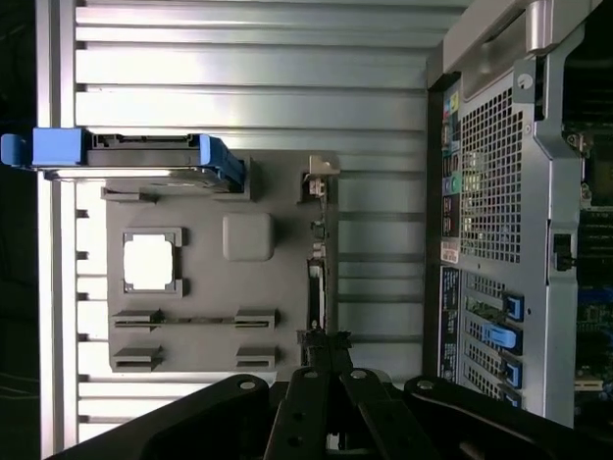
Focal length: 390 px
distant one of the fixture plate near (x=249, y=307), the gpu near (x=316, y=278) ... The fixture plate
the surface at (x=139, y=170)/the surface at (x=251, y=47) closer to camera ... The surface at (x=139, y=170)
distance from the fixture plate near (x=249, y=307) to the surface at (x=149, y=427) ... 28cm
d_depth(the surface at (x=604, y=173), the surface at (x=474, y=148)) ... 6cm
